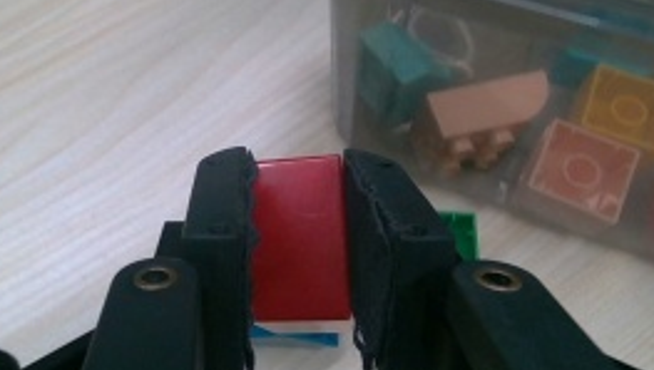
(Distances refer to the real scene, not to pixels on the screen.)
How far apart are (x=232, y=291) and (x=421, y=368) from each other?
1.22 inches

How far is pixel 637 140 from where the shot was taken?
202mm

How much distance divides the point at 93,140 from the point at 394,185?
0.187 m

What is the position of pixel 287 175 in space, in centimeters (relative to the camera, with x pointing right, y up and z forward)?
(-0.8, 0.2, 10.8)

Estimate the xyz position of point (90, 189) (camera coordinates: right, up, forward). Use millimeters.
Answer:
(-105, -2, 229)

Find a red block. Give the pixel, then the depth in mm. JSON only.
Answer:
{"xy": [297, 234], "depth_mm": 102}

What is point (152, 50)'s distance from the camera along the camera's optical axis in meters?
0.259

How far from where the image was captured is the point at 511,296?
73mm

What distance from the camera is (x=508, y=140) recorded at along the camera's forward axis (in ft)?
0.703

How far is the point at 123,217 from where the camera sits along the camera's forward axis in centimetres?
22.5

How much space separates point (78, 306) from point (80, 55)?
12.6 centimetres

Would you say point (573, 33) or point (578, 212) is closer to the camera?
point (573, 33)

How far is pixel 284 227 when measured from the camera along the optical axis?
0.103 metres

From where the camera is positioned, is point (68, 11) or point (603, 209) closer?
point (603, 209)

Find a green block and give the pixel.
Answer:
(463, 234)

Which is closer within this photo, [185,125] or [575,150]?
[575,150]

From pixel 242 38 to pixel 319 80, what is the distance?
0.150 feet

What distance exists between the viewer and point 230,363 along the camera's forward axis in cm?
8.0

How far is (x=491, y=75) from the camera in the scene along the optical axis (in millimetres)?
176
